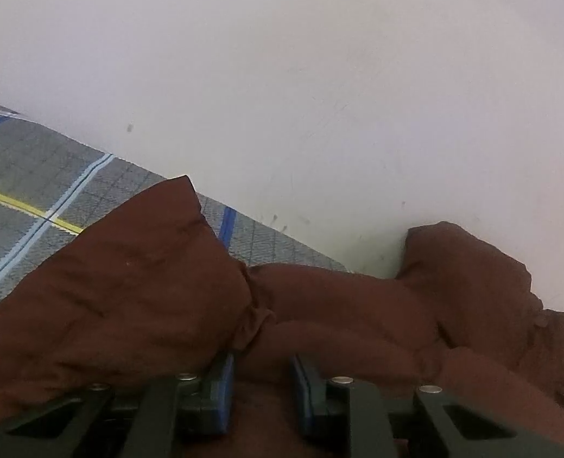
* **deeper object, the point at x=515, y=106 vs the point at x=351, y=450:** The point at x=515, y=106.
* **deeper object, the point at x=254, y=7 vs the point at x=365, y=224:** The point at x=365, y=224.
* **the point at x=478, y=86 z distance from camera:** 28cm.
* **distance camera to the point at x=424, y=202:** 32cm.
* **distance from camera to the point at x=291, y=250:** 30cm.
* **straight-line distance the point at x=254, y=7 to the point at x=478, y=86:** 18cm.
